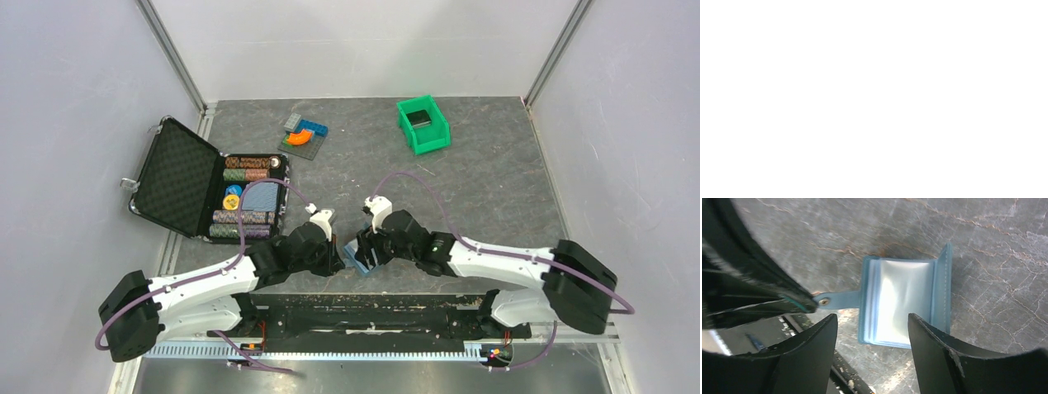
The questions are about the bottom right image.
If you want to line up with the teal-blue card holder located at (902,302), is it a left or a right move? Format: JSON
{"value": "right"}
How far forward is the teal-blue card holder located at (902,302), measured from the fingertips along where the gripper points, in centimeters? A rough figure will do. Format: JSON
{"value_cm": 4}
